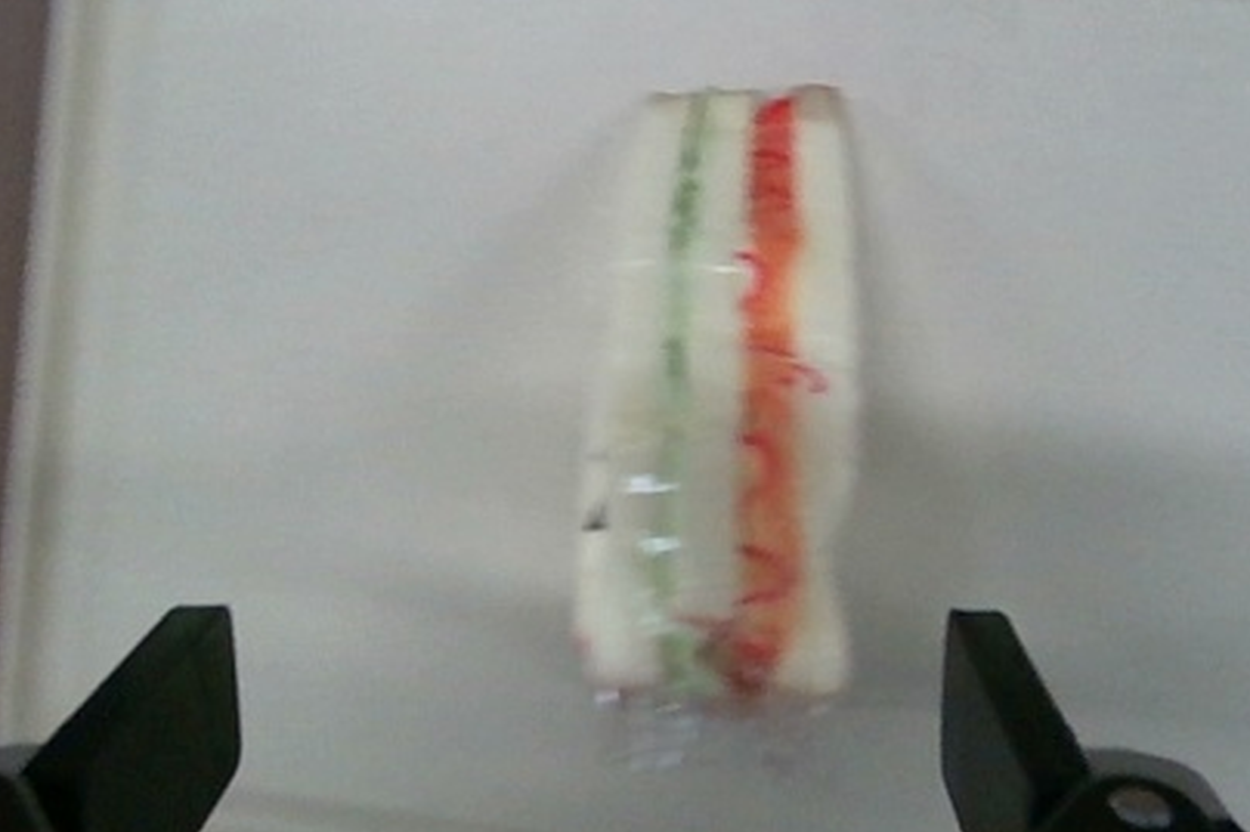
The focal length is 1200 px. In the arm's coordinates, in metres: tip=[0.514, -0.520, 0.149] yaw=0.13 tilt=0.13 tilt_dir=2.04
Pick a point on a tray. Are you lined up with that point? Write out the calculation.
Tray: pixel (1232, 233)
Where the gripper would land: (644, 480)
Offset right in the image ≈ 0.141 m
Offset up in the image ≈ 0.047 m
Image right, in the arm's axes = (cos(yaw), sin(yaw)) = (cos(0.13), sin(0.13)) = (0.992, 0.130)
Image up, in the arm's axes = (-sin(yaw), cos(yaw)) = (-0.130, 0.992)
Move = offset right · image right + offset up · image up = 0.141 · (0.992, 0.130) + 0.047 · (-0.130, 0.992) = (0.134, 0.065) m
Target = tip + move = (0.514, -0.520) + (0.134, 0.065) = (0.648, -0.455) m
Length of the move = √(0.134² + 0.065²) = 0.149 m
Lined up (within 0.02 m)? 0.149 ≥ 0.02, so no
